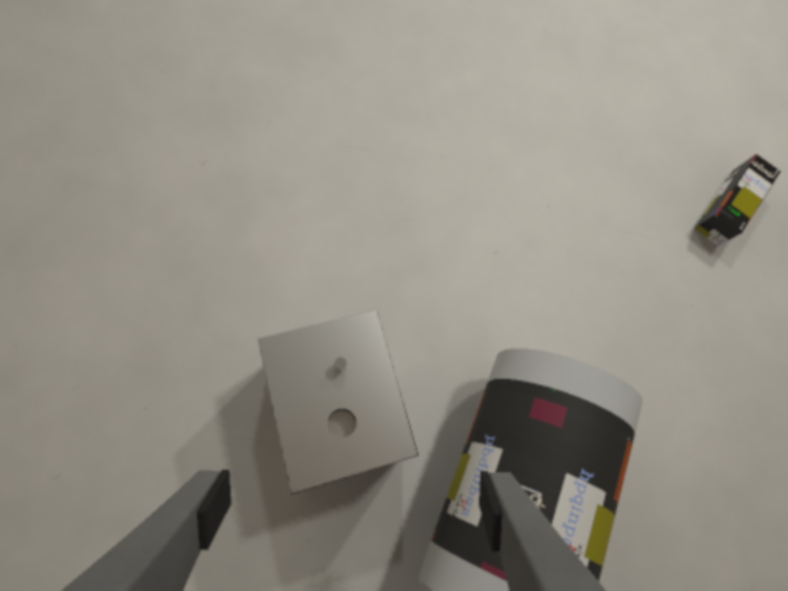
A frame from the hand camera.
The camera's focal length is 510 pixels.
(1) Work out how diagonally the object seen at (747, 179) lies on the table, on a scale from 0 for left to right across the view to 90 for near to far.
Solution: About 50 deg.
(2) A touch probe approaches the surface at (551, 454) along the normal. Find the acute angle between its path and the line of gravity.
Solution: About 15 deg.
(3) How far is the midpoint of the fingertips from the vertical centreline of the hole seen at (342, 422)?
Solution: About 2 centimetres.
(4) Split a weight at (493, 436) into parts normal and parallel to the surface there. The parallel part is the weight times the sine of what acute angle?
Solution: About 59 deg.
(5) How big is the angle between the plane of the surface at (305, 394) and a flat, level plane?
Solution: About 0 deg.
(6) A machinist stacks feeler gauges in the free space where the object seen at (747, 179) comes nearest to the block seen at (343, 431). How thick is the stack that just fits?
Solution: About 22 centimetres.
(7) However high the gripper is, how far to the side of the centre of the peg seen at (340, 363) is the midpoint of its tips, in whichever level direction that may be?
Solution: About 5 centimetres.
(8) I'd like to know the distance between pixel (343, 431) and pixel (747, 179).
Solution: About 29 centimetres.
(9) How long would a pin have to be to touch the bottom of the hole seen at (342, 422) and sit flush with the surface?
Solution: About 1 centimetre.
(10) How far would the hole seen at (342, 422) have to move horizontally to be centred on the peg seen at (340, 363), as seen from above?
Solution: About 2 centimetres.
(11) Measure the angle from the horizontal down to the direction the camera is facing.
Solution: About 71 deg.
